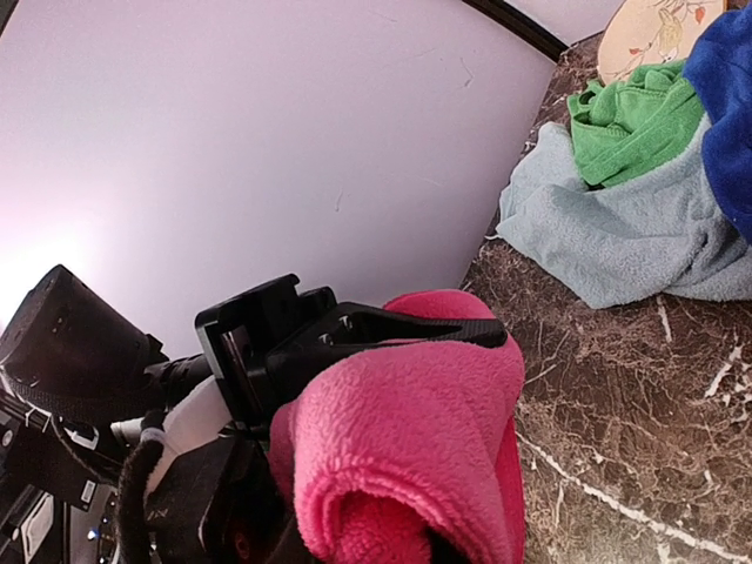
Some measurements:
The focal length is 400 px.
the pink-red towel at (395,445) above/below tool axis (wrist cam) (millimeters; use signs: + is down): -35
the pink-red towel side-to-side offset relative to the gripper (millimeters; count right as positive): 5
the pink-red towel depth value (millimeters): 64
